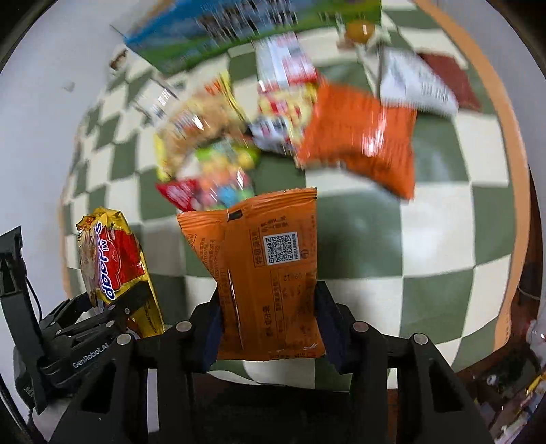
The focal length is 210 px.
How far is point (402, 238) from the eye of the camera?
0.163m

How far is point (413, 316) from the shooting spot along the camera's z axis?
158mm

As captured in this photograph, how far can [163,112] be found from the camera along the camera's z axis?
0.262m

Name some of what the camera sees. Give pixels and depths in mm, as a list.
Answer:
- orange snack packet (269, 283): 102 mm

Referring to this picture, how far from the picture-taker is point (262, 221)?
0.322ft

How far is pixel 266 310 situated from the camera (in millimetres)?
104

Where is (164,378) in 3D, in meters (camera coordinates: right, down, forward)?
(-0.033, 0.044, 0.046)

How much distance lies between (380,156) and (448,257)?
11.6 cm

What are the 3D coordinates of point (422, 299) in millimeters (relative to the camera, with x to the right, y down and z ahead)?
(143, 64, 155)

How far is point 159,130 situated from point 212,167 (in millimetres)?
137

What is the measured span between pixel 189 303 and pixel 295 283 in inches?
7.94

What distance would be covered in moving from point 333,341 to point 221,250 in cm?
6.6

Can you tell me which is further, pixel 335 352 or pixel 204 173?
pixel 204 173

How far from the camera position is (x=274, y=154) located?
207 millimetres

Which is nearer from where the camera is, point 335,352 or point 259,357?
point 335,352

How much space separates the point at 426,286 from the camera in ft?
0.507

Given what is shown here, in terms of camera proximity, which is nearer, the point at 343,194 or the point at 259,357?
the point at 259,357

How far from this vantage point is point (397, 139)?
154 mm
